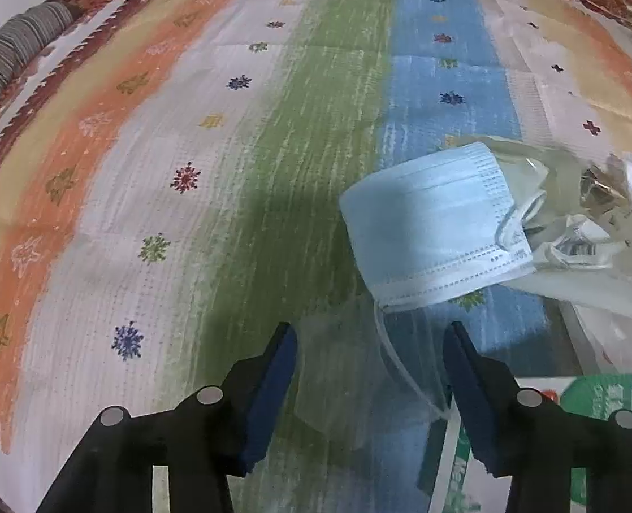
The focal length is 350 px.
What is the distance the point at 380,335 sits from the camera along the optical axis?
17.6cm

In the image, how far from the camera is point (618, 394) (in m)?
0.089

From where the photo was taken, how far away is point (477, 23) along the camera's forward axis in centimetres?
32.2

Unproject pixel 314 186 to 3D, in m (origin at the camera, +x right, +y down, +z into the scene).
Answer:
(-0.001, -0.045, 0.221)

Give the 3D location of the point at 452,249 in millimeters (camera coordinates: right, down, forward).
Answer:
(60, -3, 145)

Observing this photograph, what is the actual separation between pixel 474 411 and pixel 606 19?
856mm

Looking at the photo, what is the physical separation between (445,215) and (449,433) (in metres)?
0.100

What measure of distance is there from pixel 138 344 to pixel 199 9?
0.429 m

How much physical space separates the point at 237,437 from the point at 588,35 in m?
0.666

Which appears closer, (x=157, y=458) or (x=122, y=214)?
(x=157, y=458)

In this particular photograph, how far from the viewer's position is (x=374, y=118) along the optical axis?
0.814 feet

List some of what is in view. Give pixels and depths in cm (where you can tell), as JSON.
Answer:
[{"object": "clear plastic film", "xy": [342, 371]}, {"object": "torn green carton", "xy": [455, 461], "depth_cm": 12.4}, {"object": "blue face mask", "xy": [432, 235], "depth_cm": 14.7}, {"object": "striped bedspread", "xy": [155, 190], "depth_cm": 22.6}]

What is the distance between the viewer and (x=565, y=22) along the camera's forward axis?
355 millimetres

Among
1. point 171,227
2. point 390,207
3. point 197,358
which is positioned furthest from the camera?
point 171,227

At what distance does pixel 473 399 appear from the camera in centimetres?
7.7

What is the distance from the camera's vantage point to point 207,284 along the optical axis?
19.3 centimetres

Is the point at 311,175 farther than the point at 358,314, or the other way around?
the point at 311,175

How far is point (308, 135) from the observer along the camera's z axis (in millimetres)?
243
